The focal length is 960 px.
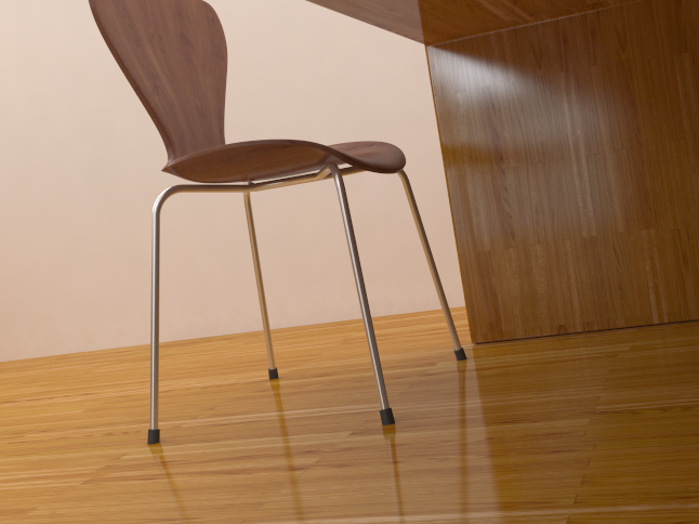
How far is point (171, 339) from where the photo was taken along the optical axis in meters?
2.68

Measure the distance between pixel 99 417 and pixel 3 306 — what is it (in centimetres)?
132

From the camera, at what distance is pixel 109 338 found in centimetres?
275

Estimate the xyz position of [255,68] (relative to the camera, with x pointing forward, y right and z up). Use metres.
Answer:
(2.50, -0.24, 0.50)

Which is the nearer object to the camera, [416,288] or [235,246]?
[416,288]

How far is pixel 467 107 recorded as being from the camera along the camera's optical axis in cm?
173

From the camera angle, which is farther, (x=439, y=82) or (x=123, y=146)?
(x=123, y=146)

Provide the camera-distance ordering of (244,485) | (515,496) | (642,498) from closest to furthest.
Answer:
(642,498), (515,496), (244,485)

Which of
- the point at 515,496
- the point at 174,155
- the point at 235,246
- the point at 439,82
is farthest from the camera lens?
the point at 235,246

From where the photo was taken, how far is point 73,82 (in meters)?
2.69

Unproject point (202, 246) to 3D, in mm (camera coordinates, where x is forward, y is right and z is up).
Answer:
(2609, -395, 43)

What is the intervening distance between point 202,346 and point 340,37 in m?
0.85

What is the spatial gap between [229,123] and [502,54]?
1.03 m

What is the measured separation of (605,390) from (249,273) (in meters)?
1.46

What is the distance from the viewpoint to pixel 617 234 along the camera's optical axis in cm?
166

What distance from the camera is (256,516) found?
3.17 feet

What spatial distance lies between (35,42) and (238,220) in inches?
31.1

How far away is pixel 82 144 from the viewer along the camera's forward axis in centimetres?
270

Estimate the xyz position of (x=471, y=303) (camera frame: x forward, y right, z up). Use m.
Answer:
(1.77, 0.23, -0.08)

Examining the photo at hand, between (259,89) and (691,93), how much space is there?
4.03 feet

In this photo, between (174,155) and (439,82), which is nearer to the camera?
(174,155)

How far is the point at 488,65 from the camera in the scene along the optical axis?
1706 millimetres

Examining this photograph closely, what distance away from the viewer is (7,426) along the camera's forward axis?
5.74 feet
